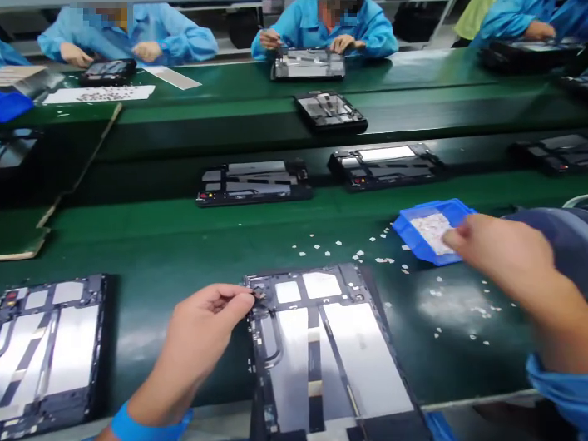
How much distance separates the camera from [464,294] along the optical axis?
45.6 centimetres

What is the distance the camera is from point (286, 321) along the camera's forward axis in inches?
12.37

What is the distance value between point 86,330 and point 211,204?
0.339 metres

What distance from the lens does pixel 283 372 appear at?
282 millimetres

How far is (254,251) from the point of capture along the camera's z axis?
19.02 inches

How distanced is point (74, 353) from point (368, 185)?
63.0cm

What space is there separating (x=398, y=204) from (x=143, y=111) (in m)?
0.827

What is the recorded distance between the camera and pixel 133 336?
0.405 meters

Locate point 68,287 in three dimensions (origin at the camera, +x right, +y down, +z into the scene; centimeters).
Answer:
(-36.7, 14.2, 41.2)

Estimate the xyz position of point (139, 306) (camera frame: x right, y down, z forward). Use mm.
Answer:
(-256, 188, 426)

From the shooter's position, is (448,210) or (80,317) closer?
(80,317)

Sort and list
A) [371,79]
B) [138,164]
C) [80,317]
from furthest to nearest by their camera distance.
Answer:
[371,79] > [138,164] > [80,317]

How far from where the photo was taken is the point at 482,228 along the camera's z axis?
0.321 metres

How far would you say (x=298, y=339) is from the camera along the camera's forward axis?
0.995ft

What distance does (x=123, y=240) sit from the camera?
1.625 feet

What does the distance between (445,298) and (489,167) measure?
0.455 m

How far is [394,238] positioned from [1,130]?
95.6 cm

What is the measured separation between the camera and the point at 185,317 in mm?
268

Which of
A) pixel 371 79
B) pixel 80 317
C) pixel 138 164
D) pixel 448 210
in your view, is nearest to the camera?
pixel 80 317

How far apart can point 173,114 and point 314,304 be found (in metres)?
0.829

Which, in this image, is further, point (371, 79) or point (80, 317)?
point (371, 79)

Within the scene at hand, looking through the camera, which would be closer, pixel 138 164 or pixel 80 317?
pixel 80 317

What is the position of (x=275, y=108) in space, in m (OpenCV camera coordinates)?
(-0.060, -0.470, 0.836)
